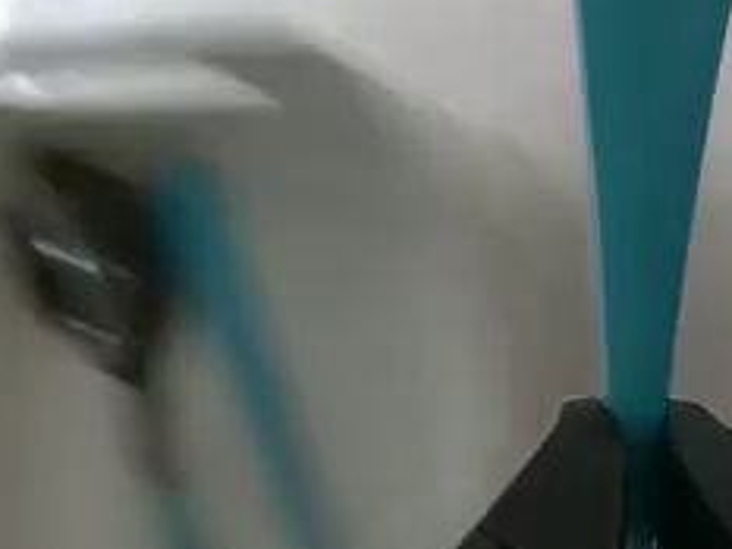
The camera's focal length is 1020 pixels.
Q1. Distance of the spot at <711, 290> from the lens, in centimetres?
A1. 18.6 cm

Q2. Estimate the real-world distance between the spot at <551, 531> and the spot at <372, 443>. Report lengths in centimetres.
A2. 14.8 cm

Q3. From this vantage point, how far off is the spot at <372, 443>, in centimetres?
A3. 21.9 cm

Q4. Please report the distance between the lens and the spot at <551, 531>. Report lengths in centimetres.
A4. 7.3 cm

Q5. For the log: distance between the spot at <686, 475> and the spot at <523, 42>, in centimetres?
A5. 13.4 cm

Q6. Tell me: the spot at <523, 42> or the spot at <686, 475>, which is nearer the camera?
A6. the spot at <686, 475>

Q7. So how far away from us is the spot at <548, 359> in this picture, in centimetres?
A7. 20.1 cm

